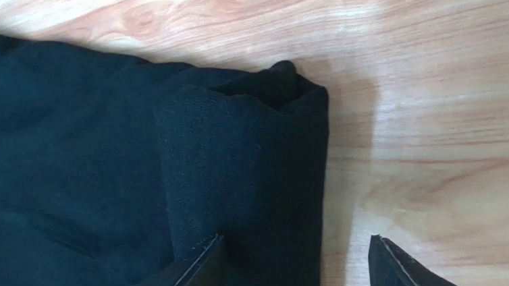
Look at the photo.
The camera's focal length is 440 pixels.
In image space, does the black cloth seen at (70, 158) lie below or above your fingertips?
above
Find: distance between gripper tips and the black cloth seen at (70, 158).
0.137 m
